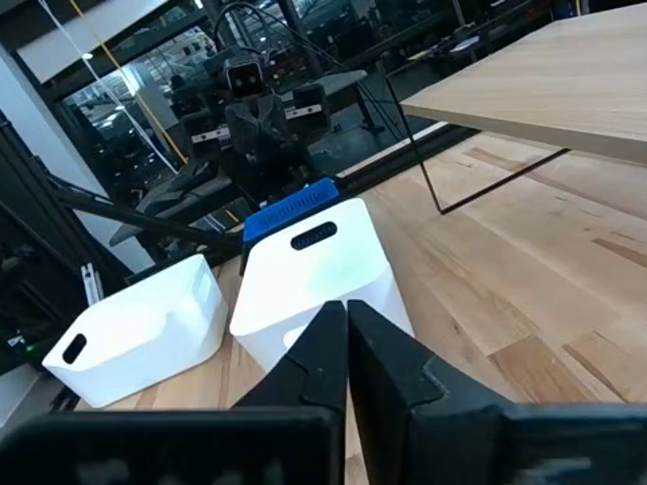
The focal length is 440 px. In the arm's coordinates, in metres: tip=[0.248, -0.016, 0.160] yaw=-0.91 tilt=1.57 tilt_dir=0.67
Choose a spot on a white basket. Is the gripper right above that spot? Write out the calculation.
White basket: pixel (152, 329)
Where the gripper would land: below the picture
Offset right in the picture ≈ -0.256 m
Offset up in the picture ≈ 0.323 m
Picture right, in the arm's axes = (cos(yaw), sin(yaw)) = (cos(-0.91), sin(-0.91)) = (0.614, -0.790)
Picture up, in the arm's axes = (-sin(yaw), cos(yaw)) = (0.790, 0.614)
Move = offset right · picture right + offset up · picture up = -0.256 · (0.614, -0.790) + 0.323 · (0.790, 0.614) = (0.098, 0.401) m
Goal = tip + move = (0.248, -0.016) + (0.098, 0.401) = (0.346, 0.385) m
Length of the move = √(0.098² + 0.401²) = 0.413 m
Lined up (within 0.02 m)? 0.413 ≥ 0.02, so no
